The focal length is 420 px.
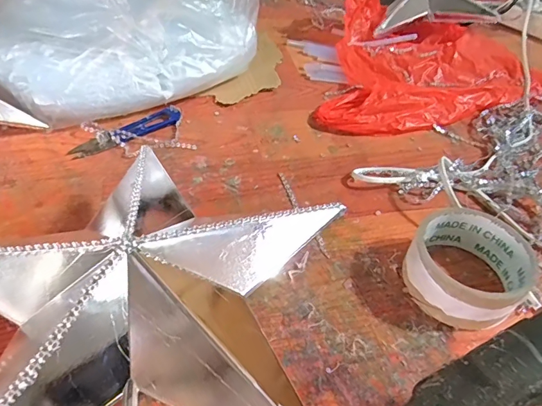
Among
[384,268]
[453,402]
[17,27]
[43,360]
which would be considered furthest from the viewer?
[17,27]

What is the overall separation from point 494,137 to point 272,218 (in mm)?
347

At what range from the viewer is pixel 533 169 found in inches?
17.44

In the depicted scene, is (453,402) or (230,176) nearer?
(453,402)

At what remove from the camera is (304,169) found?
423 mm

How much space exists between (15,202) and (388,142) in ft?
1.23

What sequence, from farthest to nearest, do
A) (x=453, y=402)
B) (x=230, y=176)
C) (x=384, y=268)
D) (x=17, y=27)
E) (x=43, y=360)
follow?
(x=17, y=27), (x=230, y=176), (x=384, y=268), (x=43, y=360), (x=453, y=402)

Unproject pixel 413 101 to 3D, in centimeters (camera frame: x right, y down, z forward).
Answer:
(16.9, -12.0, 50.0)

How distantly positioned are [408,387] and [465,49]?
1.720 ft

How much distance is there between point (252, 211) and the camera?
1.244ft

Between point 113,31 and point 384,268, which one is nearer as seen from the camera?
point 384,268

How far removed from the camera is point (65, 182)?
0.39 m

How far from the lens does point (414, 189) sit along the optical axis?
0.40 m

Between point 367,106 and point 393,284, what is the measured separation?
9.50 inches

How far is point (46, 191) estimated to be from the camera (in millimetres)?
381

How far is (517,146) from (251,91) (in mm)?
317

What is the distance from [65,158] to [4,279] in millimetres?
223

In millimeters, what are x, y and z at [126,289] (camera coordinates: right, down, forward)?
(-70, 42, 204)

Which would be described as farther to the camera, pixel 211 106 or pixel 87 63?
pixel 211 106

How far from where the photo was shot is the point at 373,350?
11.41 inches

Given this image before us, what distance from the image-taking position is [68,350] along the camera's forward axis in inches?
7.36

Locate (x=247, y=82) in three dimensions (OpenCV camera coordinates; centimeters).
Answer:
(-3.0, -15.3, 53.4)

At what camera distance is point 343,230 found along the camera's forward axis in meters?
0.37
